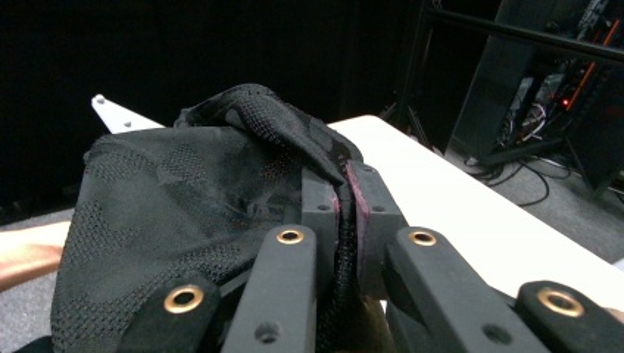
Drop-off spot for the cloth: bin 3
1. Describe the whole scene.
A dark gripper is pinching a piece of black, textured fabric above a white surface. Part of a person's arm shows at the left edge. Behind them are a black backdrop, a grey floor, and some equipment with cables and a red light.
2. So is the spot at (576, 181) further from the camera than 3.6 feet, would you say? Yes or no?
yes
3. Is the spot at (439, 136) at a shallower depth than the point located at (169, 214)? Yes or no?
no
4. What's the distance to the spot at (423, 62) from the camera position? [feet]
5 feet
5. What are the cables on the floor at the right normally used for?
Cables like these normally carry power or signals between pieces of equipment.
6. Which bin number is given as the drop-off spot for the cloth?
The cloth's drop-off spot is bin 3.
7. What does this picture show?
It shows a robot-style gripper holding a bunched-up black cloth near a white tabletop.
